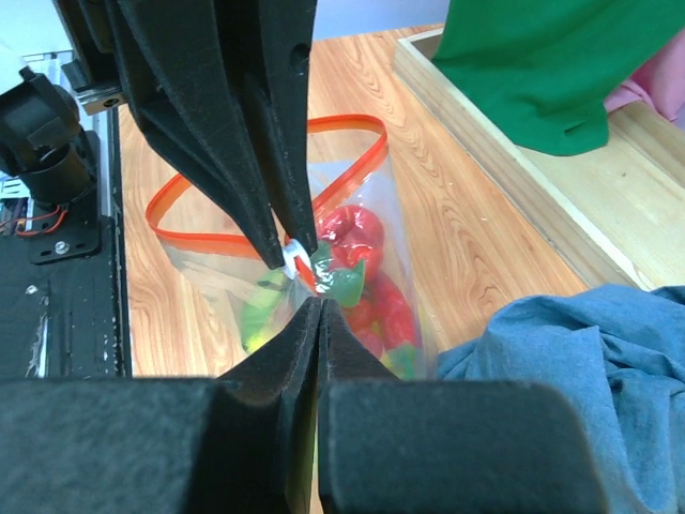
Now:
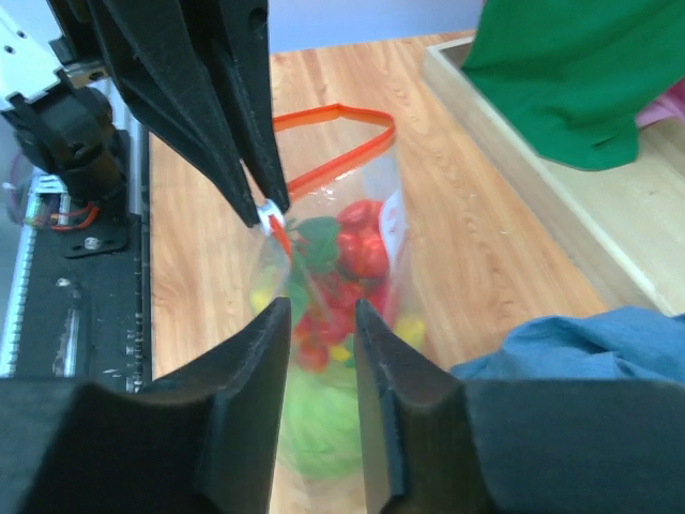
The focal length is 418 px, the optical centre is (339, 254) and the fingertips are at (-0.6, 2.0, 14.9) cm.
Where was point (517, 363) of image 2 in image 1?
[505, 344]
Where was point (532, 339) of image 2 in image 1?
[517, 320]
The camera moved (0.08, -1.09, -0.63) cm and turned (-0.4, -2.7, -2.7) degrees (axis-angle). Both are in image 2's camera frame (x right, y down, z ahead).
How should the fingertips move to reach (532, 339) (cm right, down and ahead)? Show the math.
In image 1: (517, 320)
Lens distortion: small
Corrected for the turn = (517, 320) rotated by (0.4, 2.7, 2.7) degrees = (537, 327)
Disparity in y = 327 − 339 = -12 px
Pixels from centre = 327 − 254 = 73 px
Depth = (focal length × move down − pixels from centre × move ahead) / disparity = (418 × (-1.09) − 73 × (-0.63)) / (-12) = (-455.62 − (-45.99)) / (-12) = -409.63 / (-12) = 34.1 cm
Right of the camera ≈ 15.9 cm
Down from the camera ≈ 7.1 cm
Offset = (right, down, depth) − fingertips = (15.9, 7.1, 34.1) − (-0.6, 2.0, 14.9) = (16.5, 5.1, 19.2) cm
Between the fingers? no
